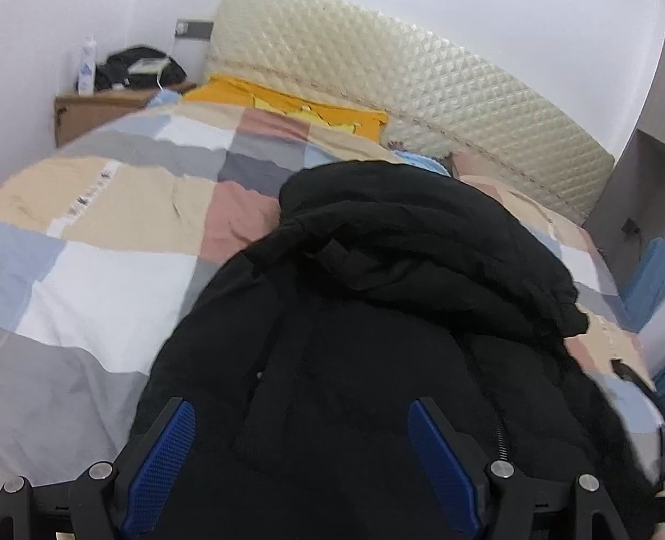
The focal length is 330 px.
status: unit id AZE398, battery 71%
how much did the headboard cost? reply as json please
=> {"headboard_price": null, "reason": "can't tell the price from a photo"}
How far back from the lens is the spot at (291, 50)?
=> 99.9cm.
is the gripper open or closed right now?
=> it's open
Please estimate how far the spot at (347, 275) lies from the black jacket seen at (389, 367).
=> 10.4cm.
Which one is more in the foreground, the headboard seen at (415, 90) or the bed seen at (36, 323)?
=> The bed.
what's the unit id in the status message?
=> AZE398
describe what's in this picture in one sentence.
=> a black puffy jacket is spread out on a bed with a patchwork-style cover and a quilted cream headboard, with gripper fingers with blue pads in the foreground.
Guess how far the bottle seen at (86, 65) is from the lens.
=> 73.1cm.
